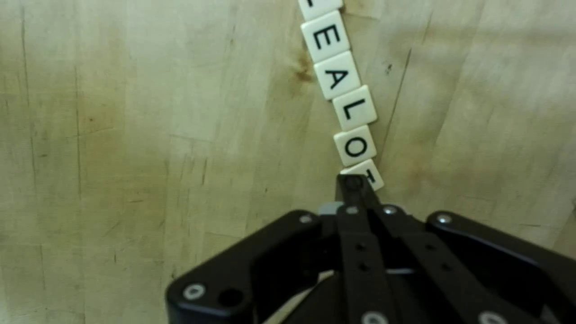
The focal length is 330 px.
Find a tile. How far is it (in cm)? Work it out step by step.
Pixel: (336, 73)
Edge pixels: (319, 83), (356, 68)
Size in the image = sqrt((356 - 319)^2 + (83 - 68)^2) = 40 px
Physical size: about 1.9 cm
Depth = focal length * physical size / size in the image = 330 * 1.9 / 40 = 15.7 cm
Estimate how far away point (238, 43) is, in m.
0.158
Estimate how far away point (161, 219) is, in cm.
19.1
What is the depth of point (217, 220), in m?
0.192
